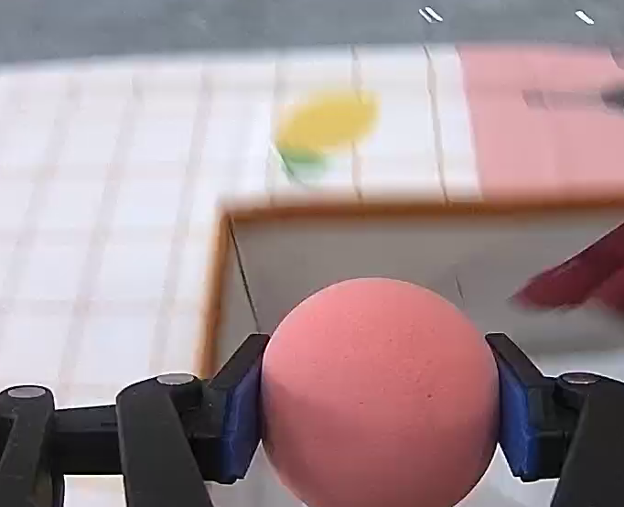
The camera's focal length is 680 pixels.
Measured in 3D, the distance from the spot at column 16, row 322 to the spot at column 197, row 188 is 4.8 inches.
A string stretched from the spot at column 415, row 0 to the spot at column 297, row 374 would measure 45.1 inches.
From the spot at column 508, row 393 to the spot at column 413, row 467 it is 0.9 inches.
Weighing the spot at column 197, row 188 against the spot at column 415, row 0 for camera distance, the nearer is the spot at column 197, row 188.
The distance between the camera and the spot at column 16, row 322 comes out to 12.7 inches.
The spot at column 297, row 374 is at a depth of 4.9 inches.
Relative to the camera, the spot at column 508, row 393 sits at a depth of 4.8 inches.
